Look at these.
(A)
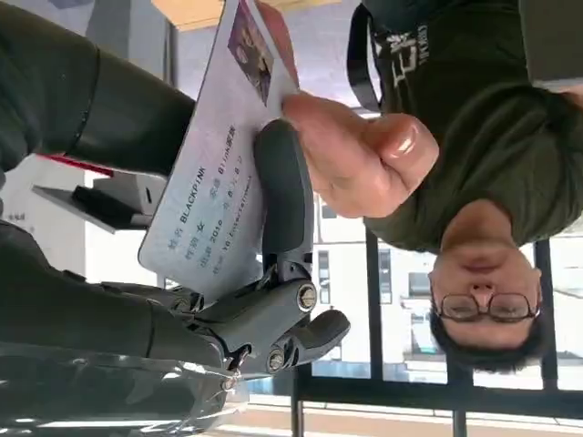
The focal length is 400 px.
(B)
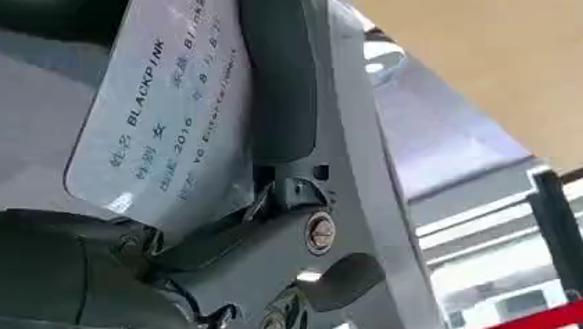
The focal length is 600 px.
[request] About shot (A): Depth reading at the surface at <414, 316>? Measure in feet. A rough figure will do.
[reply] around 10 feet
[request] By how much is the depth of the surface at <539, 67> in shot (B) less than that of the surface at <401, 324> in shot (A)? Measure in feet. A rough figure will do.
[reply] 9 feet
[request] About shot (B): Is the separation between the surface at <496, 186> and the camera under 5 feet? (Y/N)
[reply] N
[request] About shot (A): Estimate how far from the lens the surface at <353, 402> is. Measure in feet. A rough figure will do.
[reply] around 10 feet
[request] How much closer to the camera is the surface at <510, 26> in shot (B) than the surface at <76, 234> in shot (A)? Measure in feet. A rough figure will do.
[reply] 7 feet
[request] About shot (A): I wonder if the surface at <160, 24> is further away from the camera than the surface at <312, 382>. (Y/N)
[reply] N
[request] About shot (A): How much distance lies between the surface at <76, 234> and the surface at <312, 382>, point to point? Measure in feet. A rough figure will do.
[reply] around 7 feet
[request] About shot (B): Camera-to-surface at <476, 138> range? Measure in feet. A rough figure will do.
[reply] around 9 feet
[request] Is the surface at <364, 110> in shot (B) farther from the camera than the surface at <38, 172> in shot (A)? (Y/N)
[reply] N
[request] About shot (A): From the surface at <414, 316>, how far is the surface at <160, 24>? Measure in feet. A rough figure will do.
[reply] around 8 feet
